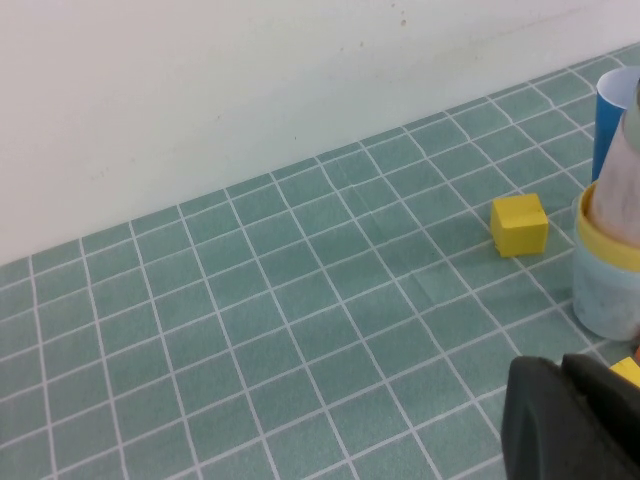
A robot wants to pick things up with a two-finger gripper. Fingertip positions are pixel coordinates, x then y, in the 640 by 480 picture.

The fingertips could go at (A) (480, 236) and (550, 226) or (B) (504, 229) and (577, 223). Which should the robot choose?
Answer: A

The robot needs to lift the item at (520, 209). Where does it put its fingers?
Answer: [[479, 238], [552, 232]]

